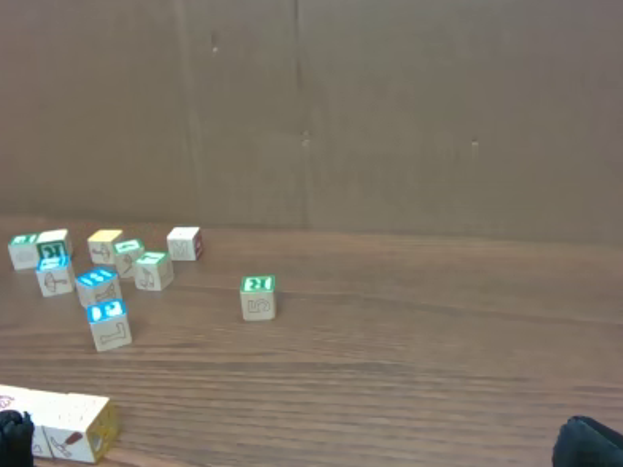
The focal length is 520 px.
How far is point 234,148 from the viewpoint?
24.91 inches

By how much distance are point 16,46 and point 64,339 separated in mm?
423

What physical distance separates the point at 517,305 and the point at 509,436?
0.168 metres

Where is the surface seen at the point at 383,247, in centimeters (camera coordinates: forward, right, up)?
(59.9, 8.4, -1.6)

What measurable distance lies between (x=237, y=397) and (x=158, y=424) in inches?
2.27

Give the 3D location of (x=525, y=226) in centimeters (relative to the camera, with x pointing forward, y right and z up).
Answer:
(58.9, 24.4, 0.8)

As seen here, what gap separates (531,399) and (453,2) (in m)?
0.377

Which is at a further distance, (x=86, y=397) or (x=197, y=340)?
(x=197, y=340)

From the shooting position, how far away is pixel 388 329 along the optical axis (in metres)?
0.446

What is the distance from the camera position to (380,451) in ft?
1.053

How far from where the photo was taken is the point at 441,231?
613 millimetres

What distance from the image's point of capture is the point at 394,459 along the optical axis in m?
0.315

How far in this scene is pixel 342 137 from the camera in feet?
1.942

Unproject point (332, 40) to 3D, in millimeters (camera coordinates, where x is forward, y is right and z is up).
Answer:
(552, 23, 204)

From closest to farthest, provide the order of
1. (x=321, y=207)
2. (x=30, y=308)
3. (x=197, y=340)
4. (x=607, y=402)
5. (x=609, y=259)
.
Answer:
1. (x=607, y=402)
2. (x=197, y=340)
3. (x=30, y=308)
4. (x=609, y=259)
5. (x=321, y=207)

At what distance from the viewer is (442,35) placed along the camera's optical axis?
0.527 metres

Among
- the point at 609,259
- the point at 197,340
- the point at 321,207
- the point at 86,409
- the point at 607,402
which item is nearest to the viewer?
the point at 86,409

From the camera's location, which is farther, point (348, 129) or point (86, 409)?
point (348, 129)

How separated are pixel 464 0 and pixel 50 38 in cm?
49.3

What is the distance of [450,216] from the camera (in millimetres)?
603

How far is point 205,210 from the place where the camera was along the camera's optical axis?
683mm

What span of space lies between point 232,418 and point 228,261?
254mm

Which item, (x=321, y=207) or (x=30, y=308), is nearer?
(x=30, y=308)
